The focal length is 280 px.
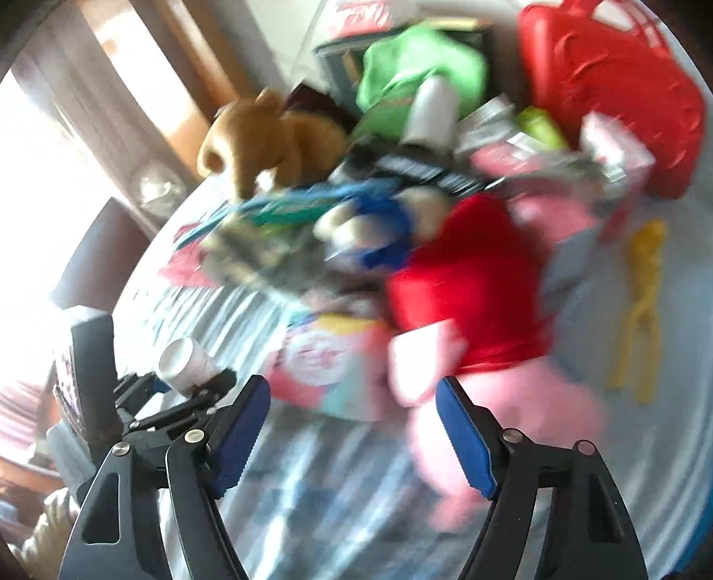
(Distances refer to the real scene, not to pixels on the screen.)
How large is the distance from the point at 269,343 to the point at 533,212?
0.913 feet

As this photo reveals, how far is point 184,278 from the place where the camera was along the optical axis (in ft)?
1.140

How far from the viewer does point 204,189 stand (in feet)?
1.849

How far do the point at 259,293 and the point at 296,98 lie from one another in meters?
0.252

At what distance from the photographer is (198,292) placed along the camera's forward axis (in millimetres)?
369

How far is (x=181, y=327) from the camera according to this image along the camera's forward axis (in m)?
0.343

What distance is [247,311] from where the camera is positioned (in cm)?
31.8

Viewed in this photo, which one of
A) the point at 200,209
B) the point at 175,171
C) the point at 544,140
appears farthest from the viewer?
the point at 175,171

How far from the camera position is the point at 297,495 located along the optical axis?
0.632 feet

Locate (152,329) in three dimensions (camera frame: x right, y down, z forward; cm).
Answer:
(-33.9, 6.0, 36.6)

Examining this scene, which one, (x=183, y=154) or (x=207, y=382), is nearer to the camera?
(x=207, y=382)

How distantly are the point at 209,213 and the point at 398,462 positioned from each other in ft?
1.733

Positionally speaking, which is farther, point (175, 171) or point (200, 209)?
point (175, 171)

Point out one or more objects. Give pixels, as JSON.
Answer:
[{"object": "pink plush", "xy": [507, 416]}]

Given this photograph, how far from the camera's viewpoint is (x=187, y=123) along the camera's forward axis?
1.997 feet

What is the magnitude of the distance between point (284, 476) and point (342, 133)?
0.401 m

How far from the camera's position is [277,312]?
30.4cm

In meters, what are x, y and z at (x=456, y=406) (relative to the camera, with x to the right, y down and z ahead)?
(0.038, 0.043, 0.093)
